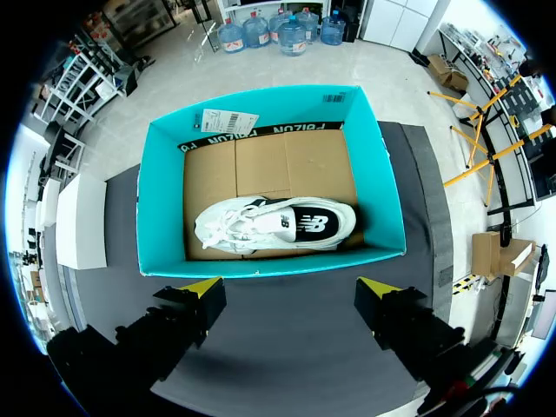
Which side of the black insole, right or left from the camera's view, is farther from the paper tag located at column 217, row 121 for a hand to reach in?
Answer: right
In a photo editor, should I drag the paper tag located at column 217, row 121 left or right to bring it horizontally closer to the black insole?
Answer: right
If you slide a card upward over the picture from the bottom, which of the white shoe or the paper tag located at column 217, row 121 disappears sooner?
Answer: the white shoe
